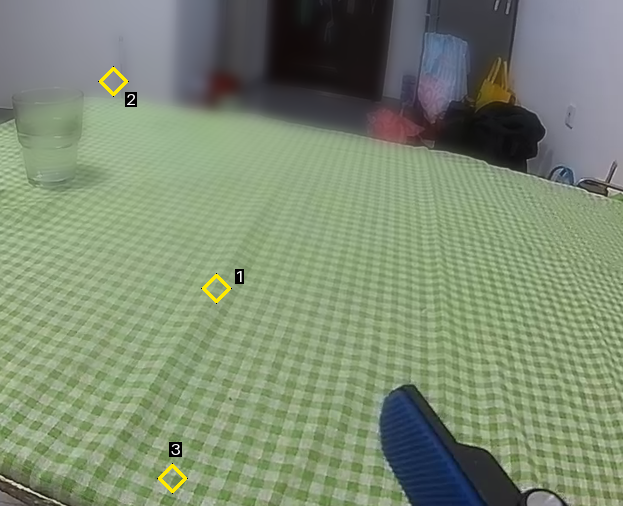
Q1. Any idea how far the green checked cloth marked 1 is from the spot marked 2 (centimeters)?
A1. around 300 cm

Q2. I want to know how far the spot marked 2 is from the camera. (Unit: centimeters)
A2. around 299 cm

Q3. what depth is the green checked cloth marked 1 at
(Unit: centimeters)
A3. around 43 cm

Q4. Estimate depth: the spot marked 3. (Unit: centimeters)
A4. around 27 cm

